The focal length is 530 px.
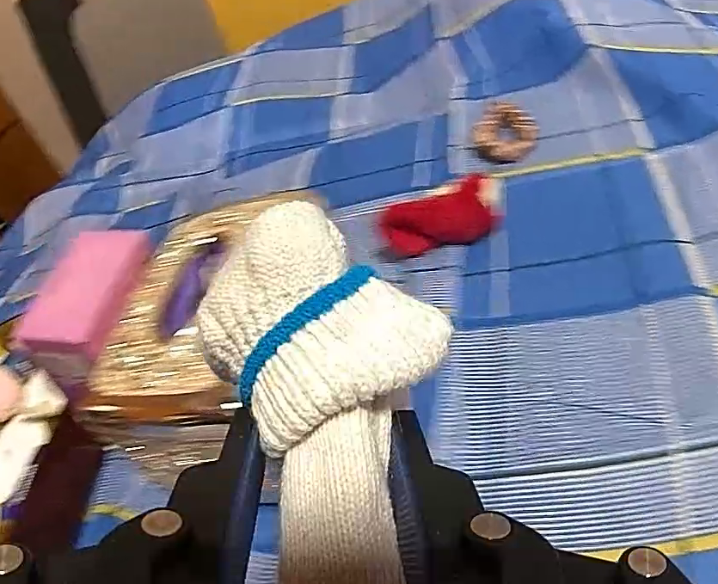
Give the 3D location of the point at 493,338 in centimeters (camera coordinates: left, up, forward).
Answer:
(-8.4, -2.9, 32.2)

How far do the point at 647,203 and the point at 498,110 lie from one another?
18.2 centimetres

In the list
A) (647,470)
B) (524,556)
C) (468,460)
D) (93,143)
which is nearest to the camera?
(524,556)

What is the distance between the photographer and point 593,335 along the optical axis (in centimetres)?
29.2

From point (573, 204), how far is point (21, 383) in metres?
0.537

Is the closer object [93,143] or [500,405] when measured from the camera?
[500,405]

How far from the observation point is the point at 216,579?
0.069m

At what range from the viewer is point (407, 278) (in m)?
0.385

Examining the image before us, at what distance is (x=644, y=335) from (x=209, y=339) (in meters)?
0.252

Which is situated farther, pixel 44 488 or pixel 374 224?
pixel 374 224

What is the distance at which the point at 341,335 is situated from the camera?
0.110 m

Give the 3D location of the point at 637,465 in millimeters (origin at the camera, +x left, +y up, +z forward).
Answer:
(-138, -85, 225)

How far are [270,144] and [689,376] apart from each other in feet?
1.923

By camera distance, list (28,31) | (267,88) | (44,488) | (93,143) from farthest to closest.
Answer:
(28,31)
(93,143)
(267,88)
(44,488)

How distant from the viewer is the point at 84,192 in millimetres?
880

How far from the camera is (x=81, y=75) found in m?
1.165

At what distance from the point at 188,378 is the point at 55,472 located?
0.593 ft

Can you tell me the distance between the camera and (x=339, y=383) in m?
0.104

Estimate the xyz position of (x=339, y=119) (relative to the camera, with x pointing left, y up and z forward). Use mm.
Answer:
(25, 230, 682)

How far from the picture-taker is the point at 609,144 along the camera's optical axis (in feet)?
1.324

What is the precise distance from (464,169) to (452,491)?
396 mm

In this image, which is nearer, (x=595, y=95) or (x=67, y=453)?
(x=67, y=453)

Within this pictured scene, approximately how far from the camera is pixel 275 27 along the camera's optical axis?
3.186 ft
